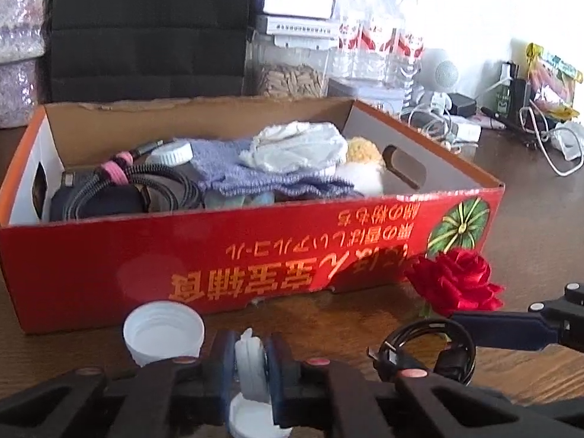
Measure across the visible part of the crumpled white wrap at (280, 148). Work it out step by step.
Actual size ≈ 8.1 cm
Opposite edges: (240, 153), (346, 141)
Apparent size = sqrt((346 - 240)^2 + (153 - 141)^2) = 107 px
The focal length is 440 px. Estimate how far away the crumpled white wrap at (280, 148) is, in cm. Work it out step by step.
Depth = focal length * actual size / apparent size = 440 * 8.1 / 107 = 33.3 cm
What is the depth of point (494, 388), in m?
0.21
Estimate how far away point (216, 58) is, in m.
0.54
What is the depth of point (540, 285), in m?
0.30
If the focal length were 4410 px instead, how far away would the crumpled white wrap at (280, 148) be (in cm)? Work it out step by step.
Depth = focal length * actual size / apparent size = 4410 * 8.1 / 107 = 333.8 cm
